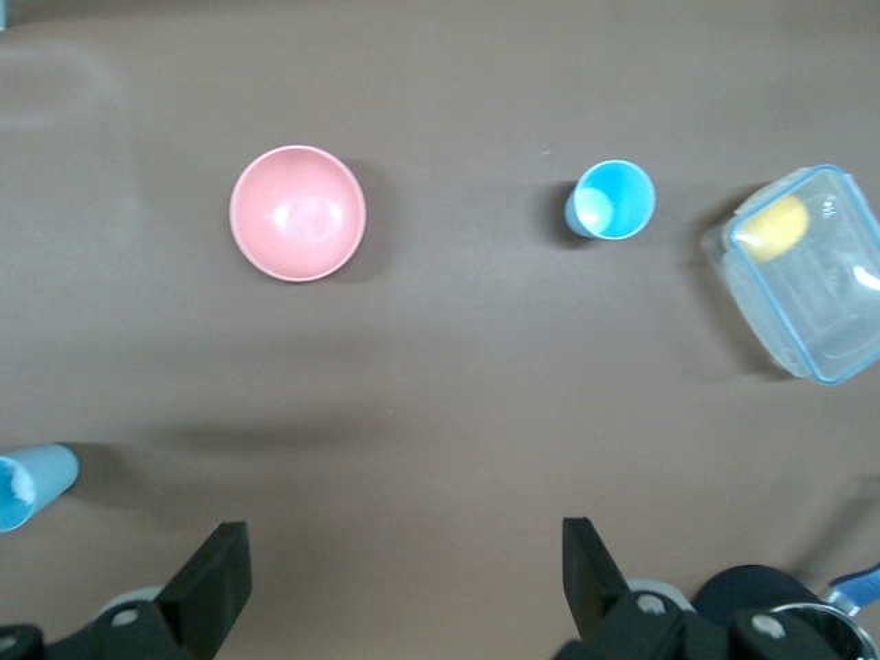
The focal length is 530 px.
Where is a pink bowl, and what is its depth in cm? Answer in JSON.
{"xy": [297, 209], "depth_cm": 57.4}
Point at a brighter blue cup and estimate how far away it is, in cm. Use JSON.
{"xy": [37, 473], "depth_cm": 53.3}
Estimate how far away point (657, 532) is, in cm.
62.4
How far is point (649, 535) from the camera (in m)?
0.624
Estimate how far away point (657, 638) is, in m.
0.094
